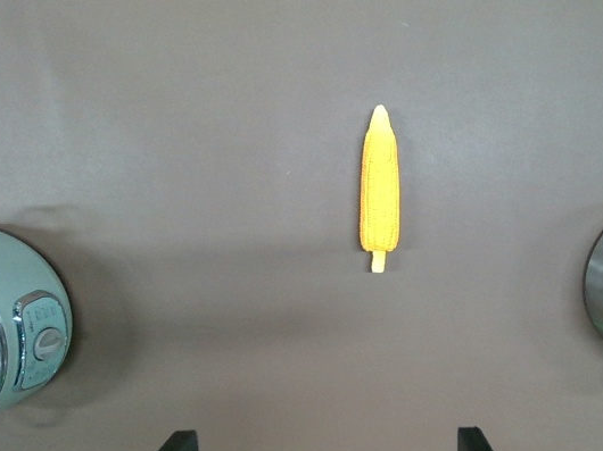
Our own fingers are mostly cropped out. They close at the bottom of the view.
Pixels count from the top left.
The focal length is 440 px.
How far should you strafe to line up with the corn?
4.1 centimeters right.
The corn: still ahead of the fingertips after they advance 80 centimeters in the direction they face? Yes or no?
No.
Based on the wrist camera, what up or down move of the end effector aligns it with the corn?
14.9 centimeters up.
